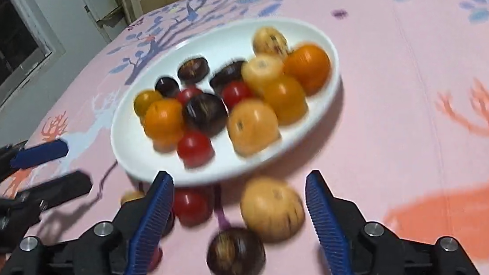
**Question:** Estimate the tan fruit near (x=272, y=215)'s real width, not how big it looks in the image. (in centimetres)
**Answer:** Approx. 3.9 cm

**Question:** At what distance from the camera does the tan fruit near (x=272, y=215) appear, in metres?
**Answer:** Approx. 0.156 m

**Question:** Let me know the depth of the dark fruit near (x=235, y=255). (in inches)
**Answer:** Approx. 6.1 in

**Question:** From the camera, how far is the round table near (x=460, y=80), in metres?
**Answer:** Approx. 0.199 m

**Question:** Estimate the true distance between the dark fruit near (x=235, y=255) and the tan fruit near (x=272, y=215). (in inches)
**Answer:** Approx. 1.4 in

